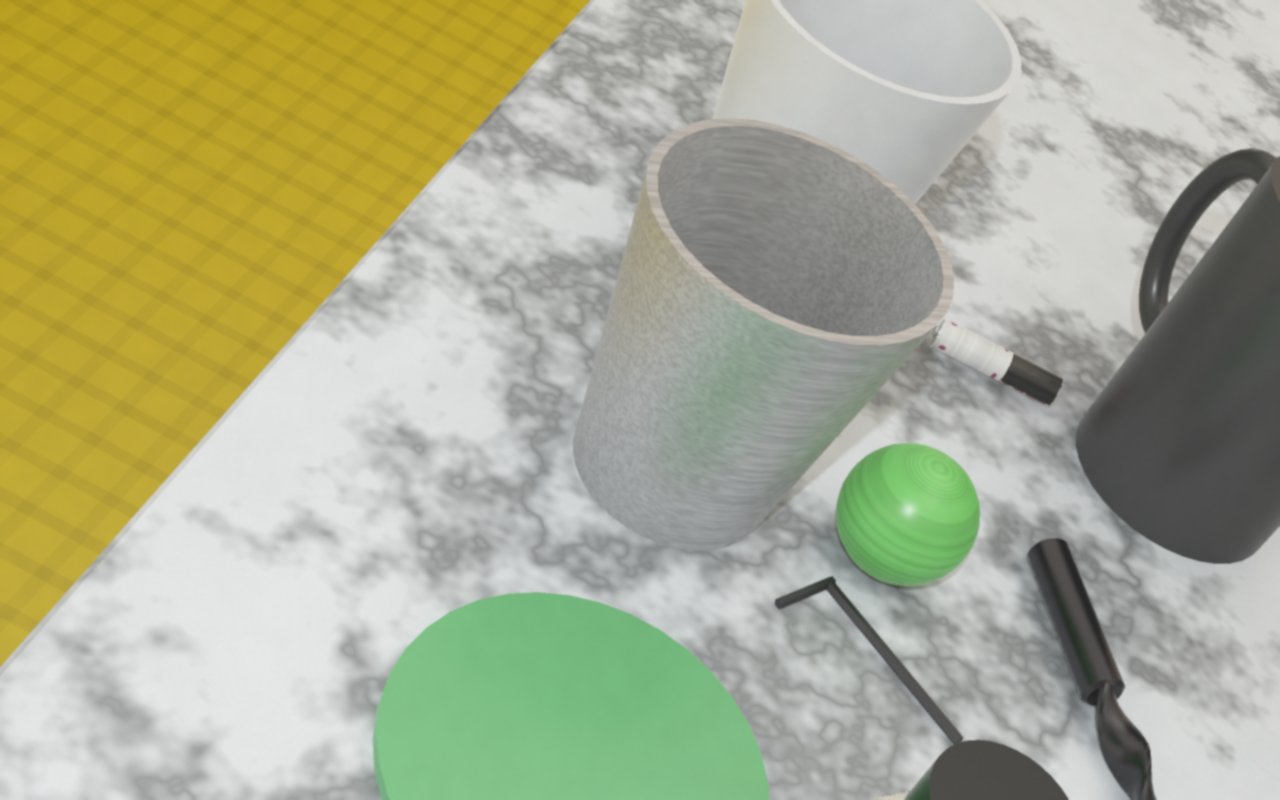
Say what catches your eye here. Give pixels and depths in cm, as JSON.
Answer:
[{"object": "cup", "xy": [732, 369], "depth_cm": 42.5}, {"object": "hex key", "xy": [877, 645], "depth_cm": 47.9}]

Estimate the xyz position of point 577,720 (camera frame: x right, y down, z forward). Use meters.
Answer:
(-0.015, 0.077, 0.423)

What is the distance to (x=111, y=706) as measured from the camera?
387 millimetres

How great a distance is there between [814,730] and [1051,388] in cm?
17.9

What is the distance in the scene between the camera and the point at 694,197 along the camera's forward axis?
472 millimetres

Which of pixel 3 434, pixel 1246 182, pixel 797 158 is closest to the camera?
pixel 797 158

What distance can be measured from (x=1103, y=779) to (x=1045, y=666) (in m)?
0.037

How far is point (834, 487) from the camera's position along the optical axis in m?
0.521

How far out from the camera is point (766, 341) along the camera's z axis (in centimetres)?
41.5

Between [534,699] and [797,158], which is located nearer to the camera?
[534,699]

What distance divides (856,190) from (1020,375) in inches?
5.31

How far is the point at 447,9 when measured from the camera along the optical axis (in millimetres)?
2178

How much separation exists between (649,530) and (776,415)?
0.061 meters

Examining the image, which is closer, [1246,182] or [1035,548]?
[1035,548]

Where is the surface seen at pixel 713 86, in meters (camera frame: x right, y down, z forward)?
(0.027, -0.116, 0.653)

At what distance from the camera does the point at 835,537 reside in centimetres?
50.6

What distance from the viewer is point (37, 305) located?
160.2 cm

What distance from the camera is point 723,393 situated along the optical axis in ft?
1.415
